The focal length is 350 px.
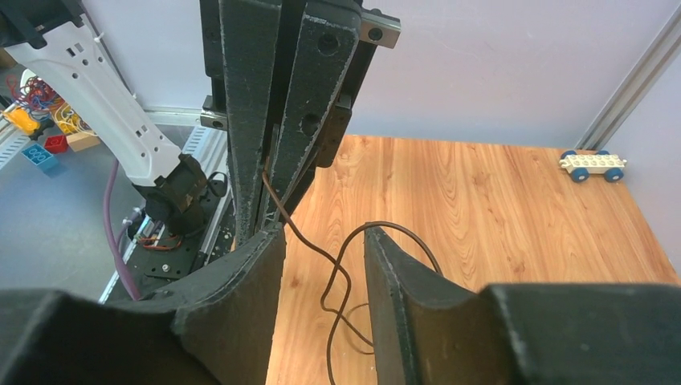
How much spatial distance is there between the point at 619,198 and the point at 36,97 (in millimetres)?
1209

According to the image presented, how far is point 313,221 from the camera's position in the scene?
0.598 meters

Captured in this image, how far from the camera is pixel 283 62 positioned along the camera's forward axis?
0.442 ft

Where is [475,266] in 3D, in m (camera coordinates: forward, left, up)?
(0.542, -0.219, -0.120)

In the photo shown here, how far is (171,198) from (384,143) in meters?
0.427

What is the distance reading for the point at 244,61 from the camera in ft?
0.423

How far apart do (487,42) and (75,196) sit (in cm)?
79.4

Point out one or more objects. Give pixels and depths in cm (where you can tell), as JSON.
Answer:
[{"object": "brown cable", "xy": [333, 277]}, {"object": "small toy car", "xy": [592, 164], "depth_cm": 64.2}]

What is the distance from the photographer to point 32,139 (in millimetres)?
724

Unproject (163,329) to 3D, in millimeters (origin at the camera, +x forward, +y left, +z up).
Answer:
(47, 24, -19)

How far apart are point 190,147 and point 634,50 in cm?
83.9

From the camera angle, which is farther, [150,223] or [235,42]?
[150,223]

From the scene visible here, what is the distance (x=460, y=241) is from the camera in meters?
0.571

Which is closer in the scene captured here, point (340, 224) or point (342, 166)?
point (340, 224)

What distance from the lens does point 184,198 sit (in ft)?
1.604

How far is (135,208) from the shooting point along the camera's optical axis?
0.612 m

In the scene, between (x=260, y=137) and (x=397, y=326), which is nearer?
(x=397, y=326)

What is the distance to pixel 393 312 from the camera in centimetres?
6.9
